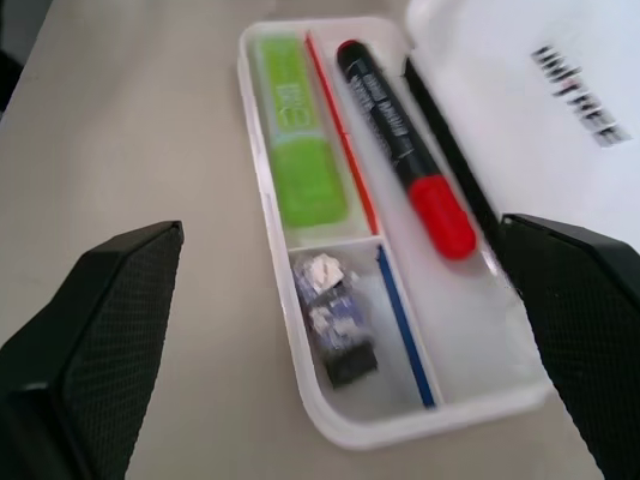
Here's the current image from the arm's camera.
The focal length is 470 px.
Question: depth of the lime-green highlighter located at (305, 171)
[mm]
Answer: The depth is 209mm.

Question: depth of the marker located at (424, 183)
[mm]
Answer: The depth is 202mm.

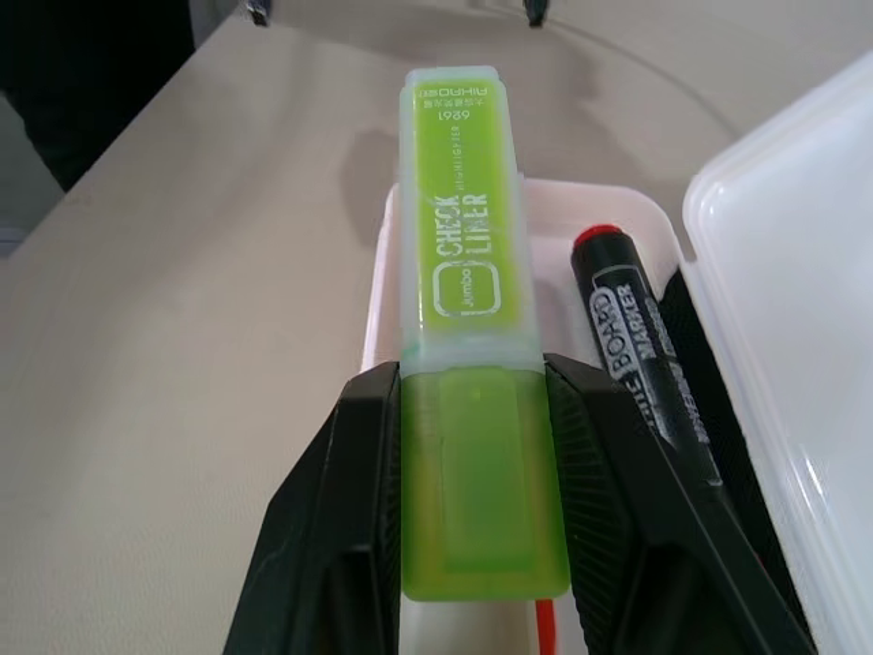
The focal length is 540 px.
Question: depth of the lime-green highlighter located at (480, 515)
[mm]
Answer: The depth is 79mm.

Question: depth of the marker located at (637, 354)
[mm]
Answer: The depth is 144mm.

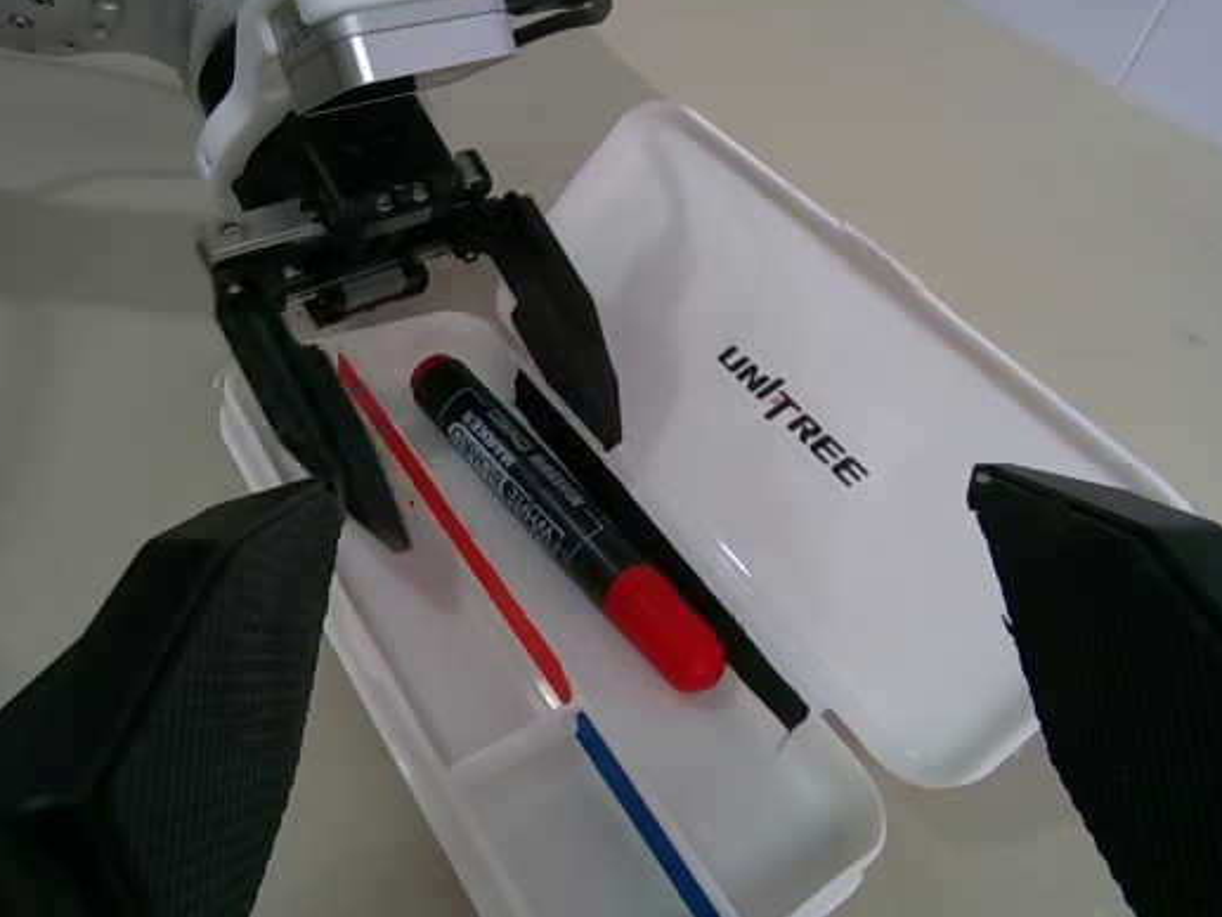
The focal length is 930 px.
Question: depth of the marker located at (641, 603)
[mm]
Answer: The depth is 245mm.

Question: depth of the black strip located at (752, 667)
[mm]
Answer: The depth is 246mm.

